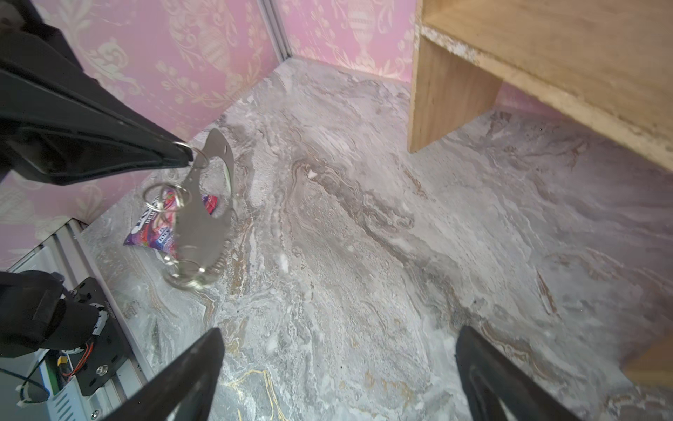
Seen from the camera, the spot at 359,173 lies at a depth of 47 cm.
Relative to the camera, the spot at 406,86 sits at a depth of 58 cm.
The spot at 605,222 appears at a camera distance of 33 cm.
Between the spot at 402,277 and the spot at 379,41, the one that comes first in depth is the spot at 402,277.
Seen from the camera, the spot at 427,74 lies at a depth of 35 cm.
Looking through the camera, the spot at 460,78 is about 38 cm away.
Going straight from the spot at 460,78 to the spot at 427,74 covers 8 cm.
